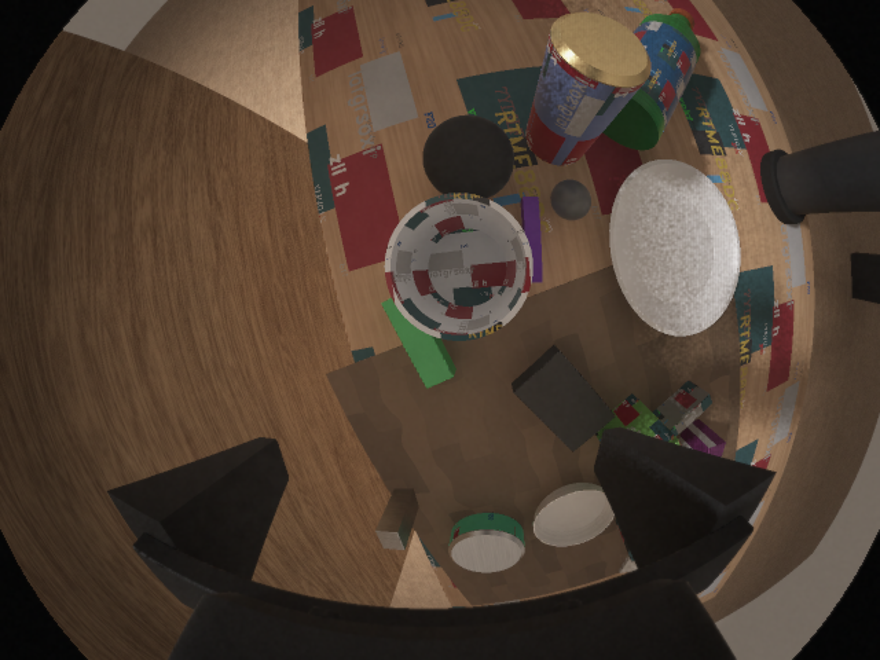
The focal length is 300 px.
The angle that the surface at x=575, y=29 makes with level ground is 0 deg.
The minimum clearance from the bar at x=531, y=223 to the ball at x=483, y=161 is 1.7 centimeters.
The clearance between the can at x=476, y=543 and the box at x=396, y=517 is 4.7 centimeters.
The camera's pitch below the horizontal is 75 deg.
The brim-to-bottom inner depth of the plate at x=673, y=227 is 1.6 centimeters.
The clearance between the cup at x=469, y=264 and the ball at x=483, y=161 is 0.9 centimeters.
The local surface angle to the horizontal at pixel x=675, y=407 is 90 deg.
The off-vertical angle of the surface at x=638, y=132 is 0 deg.
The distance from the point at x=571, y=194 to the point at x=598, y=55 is 11.2 centimeters.
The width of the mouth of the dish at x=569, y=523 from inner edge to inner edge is 8.9 centimeters.
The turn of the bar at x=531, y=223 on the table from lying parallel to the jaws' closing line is 89 deg.
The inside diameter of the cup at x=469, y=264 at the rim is 7.5 centimeters.
